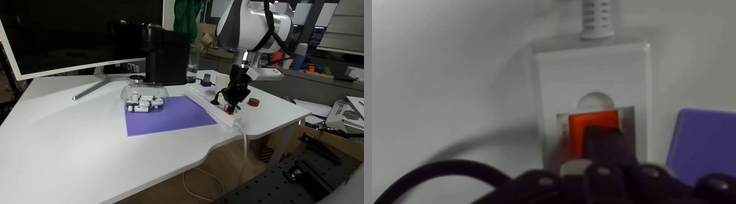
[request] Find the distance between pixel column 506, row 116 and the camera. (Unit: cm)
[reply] 21.9 centimeters
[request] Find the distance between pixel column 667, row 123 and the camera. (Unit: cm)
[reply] 23.0 centimeters
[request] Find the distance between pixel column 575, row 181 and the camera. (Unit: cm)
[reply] 13.1 centimeters
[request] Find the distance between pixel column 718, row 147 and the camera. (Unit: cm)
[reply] 23.7 centimeters
